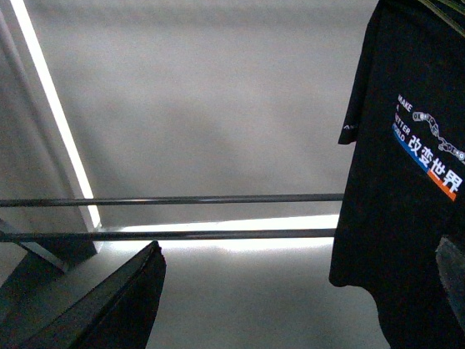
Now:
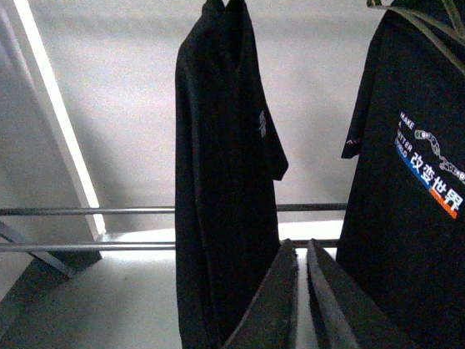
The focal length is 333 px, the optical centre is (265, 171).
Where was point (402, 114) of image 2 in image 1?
[400, 97]
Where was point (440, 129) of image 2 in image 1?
[439, 109]
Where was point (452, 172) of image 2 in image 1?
[452, 152]
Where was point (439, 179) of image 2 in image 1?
[438, 160]
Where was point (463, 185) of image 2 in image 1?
[463, 165]
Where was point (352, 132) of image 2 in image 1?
[349, 117]
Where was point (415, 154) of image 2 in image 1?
[413, 137]
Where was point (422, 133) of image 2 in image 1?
[420, 114]
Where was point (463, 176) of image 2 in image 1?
[463, 156]
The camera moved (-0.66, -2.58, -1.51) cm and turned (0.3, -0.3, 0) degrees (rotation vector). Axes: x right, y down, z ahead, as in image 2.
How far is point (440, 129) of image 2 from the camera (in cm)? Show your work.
Same point in image 1: (439, 109)
Lens distortion: small
Without the rotation = (439, 109) rotated by (-0.3, 0.3, 0) degrees = (441, 111)
Disparity in y = 111 − 129 = -18 px
Pixels from centre = 111 − 171 = -60 px
Depth = (focal length × move down − pixels from centre × move ahead) / disparity = (333 × (-2.58) − (-60) × (-1.51)) / (-18) = (-859.14 − 90.6) / (-18) = -949.74 / (-18) = 52.8 cm
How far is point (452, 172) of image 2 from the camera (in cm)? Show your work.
Same point in image 1: (452, 152)
Lens distortion: small
Without the rotation = (452, 152) rotated by (-0.3, 0.3, 0) degrees = (454, 154)
Disparity in y = 154 − 172 = -18 px
Pixels from centre = 154 − 171 = -17 px
Depth = (focal length × move down − pixels from centre × move ahead) / disparity = (333 × (-2.58) − (-17) × (-1.51)) / (-18) = (-859.14 − 25.67) / (-18) = -884.81 / (-18) = 49.2 cm
